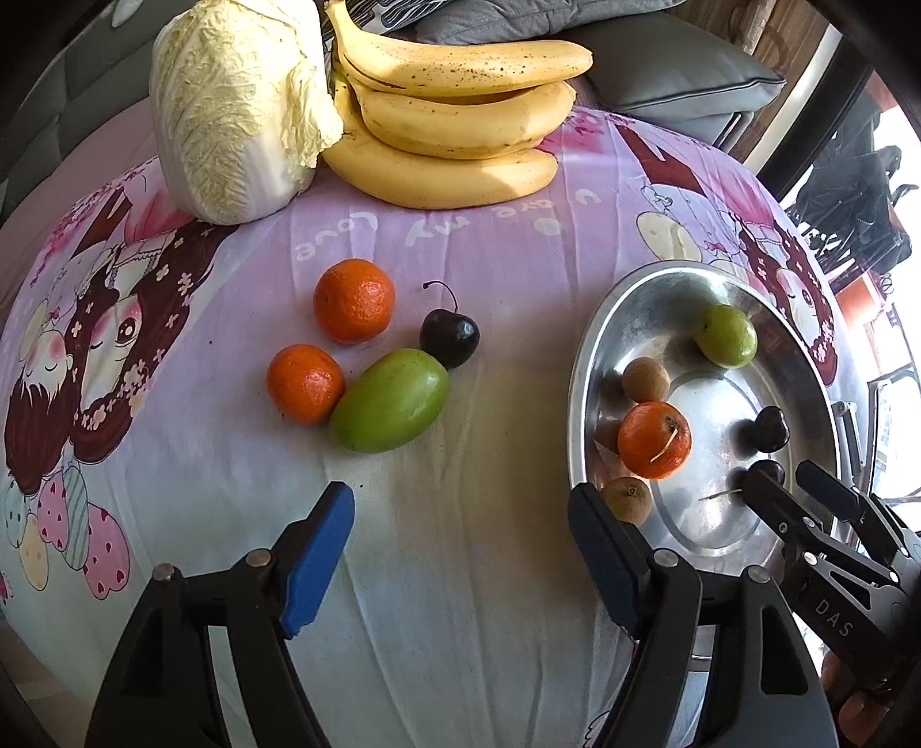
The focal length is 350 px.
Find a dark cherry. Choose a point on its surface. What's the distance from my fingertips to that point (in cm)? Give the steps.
Where the fingertips would meet: pixel (458, 487), depth ≈ 13.1 cm
Dark cherry: pixel (449, 336), depth ≈ 15.7 cm
Ahead = object depth - fingertip depth = 15.7 - 13.1 = 2.6 cm
Right of the fingertips ≈ -0.4 cm
Down from the fingertips ≈ -6.1 cm
Straight-line distance = √(ahead² + right² + down²) = √(2.6² + (-0.4)² + (-6.1)²) = 6.6 cm
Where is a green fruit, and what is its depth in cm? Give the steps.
Position in the image: (398, 398)
Opposite edges: (348, 449), (435, 359)
Apparent size = √((435 - 348)² + (449 - 359)²) = 125 px
Real size ≈ 5.2 cm
Depth = focal length × real size / apparent size = 350 × 5.2 / 125 = 14.6 cm
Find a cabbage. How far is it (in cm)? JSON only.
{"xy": [238, 154], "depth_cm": 12.5}
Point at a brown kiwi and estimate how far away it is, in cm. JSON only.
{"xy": [644, 380], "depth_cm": 15.6}
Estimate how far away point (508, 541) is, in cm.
14.5
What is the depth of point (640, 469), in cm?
14.3
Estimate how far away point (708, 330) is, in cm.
16.7
